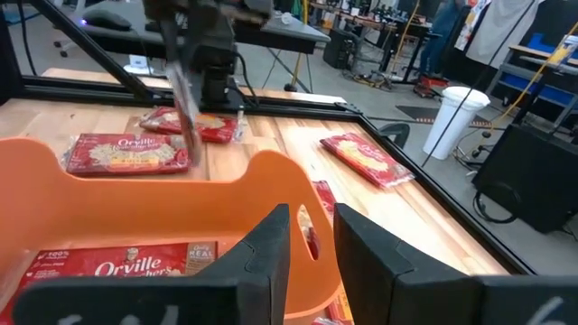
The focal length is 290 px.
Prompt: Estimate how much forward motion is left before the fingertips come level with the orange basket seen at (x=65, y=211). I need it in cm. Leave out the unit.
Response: 15.1

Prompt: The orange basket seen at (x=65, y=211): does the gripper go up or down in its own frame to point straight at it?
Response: down

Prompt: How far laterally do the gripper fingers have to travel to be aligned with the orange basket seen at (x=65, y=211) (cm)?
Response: left: 22.7

